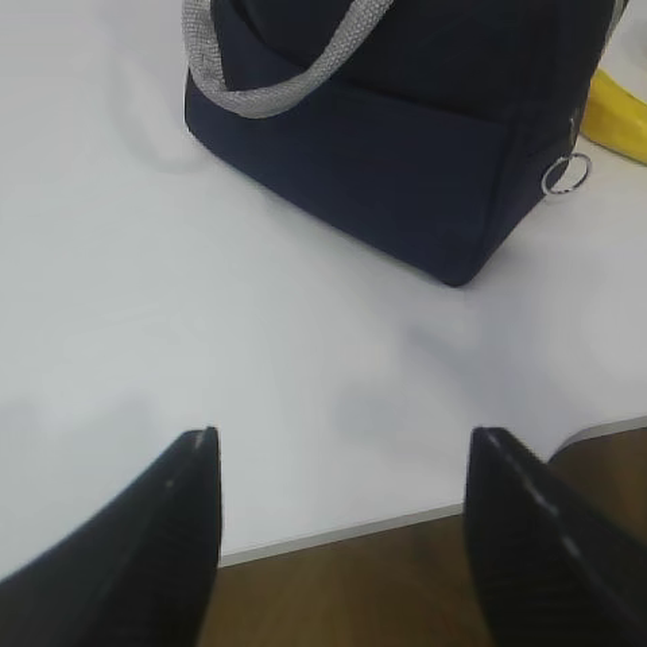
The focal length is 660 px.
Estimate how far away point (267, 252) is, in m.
0.369
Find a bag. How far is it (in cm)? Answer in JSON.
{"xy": [417, 121], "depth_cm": 29.3}
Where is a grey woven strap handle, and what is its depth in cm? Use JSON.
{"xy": [264, 101], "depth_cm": 30.6}
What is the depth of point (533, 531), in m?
0.088
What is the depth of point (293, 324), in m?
0.339
